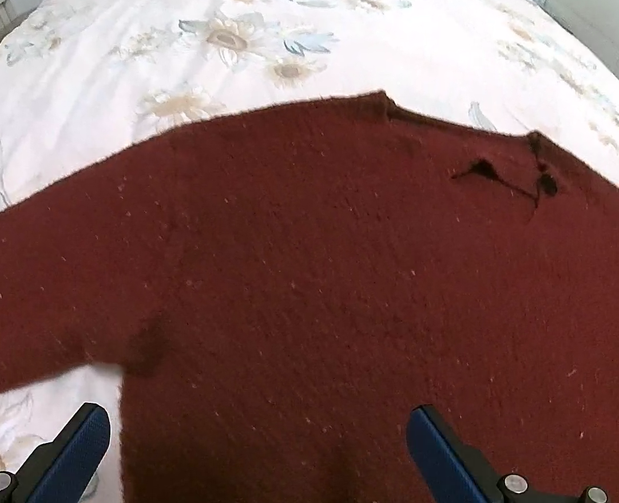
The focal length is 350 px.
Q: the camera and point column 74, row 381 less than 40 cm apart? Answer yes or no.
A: yes
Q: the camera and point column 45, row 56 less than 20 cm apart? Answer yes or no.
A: no
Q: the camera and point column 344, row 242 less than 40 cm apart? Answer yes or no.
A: yes
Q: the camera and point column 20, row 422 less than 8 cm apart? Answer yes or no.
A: no
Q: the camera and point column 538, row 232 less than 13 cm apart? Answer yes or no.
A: no
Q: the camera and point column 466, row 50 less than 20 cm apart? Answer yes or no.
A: no
